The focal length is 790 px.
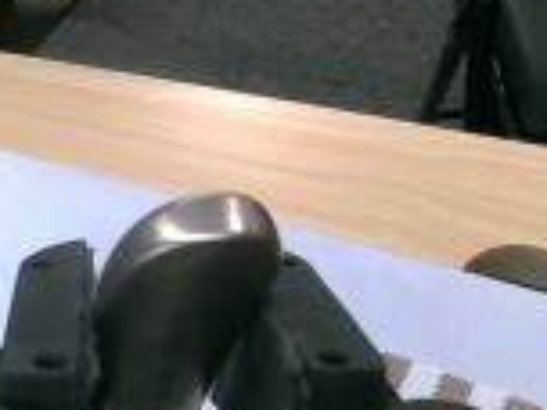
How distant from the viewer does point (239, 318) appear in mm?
96

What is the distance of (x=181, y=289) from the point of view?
0.296 feet

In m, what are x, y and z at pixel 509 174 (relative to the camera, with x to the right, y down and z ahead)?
(0.105, -0.013, 0.397)

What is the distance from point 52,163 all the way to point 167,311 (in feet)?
1.113

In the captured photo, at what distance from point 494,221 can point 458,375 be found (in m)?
0.096

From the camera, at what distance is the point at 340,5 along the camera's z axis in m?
1.573

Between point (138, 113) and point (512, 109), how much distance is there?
42.6 centimetres

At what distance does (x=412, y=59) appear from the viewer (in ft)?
4.733

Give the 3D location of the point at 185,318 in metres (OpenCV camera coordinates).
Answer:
(-0.011, 0.013, 0.093)

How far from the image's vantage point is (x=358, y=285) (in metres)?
0.338

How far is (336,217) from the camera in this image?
39.0 cm

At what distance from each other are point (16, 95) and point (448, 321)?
0.305 m

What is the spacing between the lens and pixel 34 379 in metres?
0.073

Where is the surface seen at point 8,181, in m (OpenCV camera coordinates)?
(-0.141, -0.014, 0.405)

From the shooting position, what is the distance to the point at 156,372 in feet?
0.323

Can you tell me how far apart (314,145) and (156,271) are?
339mm

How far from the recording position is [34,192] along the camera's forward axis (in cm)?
39.7
